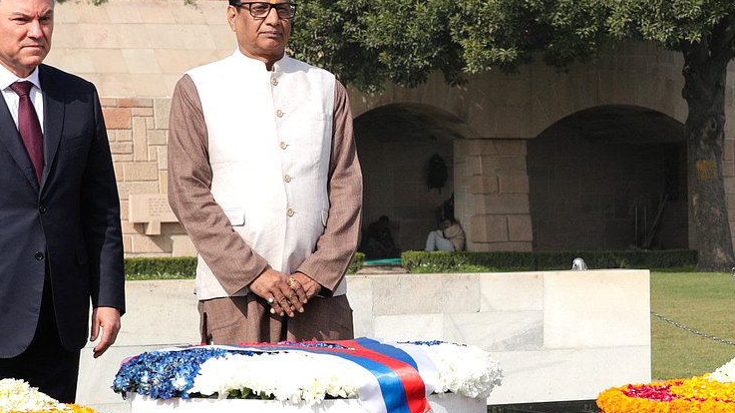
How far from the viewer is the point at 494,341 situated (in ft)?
25.0

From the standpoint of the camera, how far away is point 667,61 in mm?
22867

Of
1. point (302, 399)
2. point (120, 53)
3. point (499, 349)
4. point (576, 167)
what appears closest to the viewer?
point (302, 399)

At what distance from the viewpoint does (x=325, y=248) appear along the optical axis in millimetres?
4104

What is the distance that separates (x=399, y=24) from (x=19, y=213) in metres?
14.4

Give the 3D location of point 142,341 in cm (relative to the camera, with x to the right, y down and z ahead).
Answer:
(-109, 65, 671)

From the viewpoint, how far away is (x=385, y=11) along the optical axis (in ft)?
59.1

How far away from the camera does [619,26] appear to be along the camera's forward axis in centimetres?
1708

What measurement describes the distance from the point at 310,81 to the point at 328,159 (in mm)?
247

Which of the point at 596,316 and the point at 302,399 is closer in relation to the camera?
the point at 302,399

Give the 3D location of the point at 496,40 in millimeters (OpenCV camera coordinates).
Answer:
(1641, -2119, 17692)

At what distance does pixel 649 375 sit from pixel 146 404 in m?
4.56

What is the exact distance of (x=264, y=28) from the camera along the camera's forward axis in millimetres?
4152

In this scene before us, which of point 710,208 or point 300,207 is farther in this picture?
point 710,208

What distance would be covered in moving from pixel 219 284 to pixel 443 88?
682 inches

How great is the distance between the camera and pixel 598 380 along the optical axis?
25.4ft

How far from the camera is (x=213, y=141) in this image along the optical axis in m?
4.22

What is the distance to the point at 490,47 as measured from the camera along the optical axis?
697 inches

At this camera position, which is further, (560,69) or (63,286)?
(560,69)

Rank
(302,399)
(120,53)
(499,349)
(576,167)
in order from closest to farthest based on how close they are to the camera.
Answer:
(302,399), (499,349), (120,53), (576,167)

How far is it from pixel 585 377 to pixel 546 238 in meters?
18.4

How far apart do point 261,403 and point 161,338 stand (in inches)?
123

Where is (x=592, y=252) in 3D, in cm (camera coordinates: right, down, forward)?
(349, 72, 2152)
